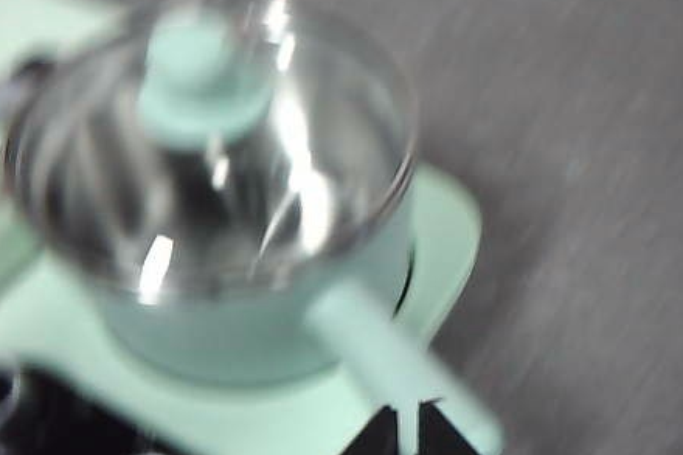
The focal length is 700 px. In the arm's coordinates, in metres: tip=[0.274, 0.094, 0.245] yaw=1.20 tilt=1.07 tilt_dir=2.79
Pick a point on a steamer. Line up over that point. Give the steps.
Steamer: pixel (270, 311)
Going straight down, the gripper lands: below the image
Error right in the image ≈ -0.051 m
Error up in the image ≈ 0.091 m
Image right, in the arm's axes = (cos(yaw), sin(yaw)) = (cos(1.20), sin(1.20)) = (0.362, 0.932)
Image up, in the arm's axes = (-sin(yaw), cos(yaw)) = (-0.932, 0.362)
Move = error right × image right + error up × image up = -0.051 × (0.362, 0.932) + 0.091 × (-0.932, 0.362) = (-0.103, -0.015) m
New position = tip + move = (0.274, 0.094) + (-0.103, -0.015) = (0.171, 0.079) m
Length of the move = √((-0.103)² + (-0.015)²) = 0.104 m
Lined up before the move (within 0.02 m)? 0.104 ≥ 0.02, so no
